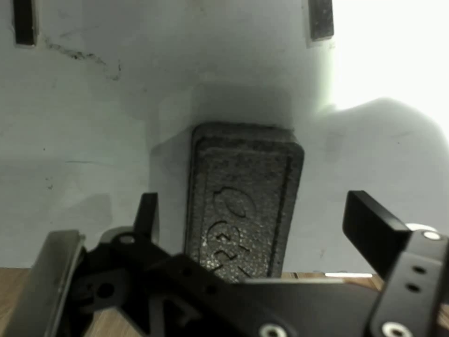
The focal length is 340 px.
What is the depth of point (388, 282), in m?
0.088
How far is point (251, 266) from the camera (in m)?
0.165
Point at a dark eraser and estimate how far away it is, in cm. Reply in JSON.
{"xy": [245, 182], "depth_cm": 15.0}
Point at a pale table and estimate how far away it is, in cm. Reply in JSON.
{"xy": [10, 140], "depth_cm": 19.0}
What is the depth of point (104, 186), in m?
0.193
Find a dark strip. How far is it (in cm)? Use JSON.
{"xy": [25, 22], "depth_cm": 17.0}
